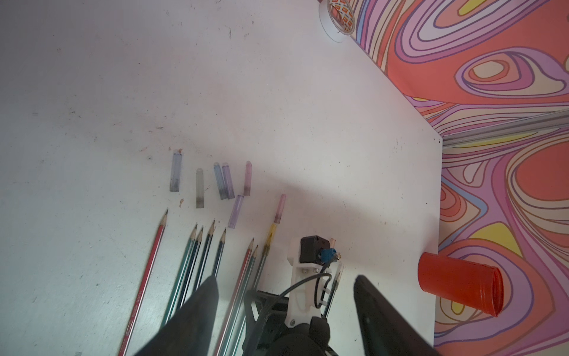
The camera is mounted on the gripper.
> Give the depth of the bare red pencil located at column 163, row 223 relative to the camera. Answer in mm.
246 mm.
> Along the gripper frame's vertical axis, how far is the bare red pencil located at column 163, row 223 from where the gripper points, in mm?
Down: 73 mm.
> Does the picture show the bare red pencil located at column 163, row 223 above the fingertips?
Yes.
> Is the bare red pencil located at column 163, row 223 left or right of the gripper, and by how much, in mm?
Left: 152 mm.
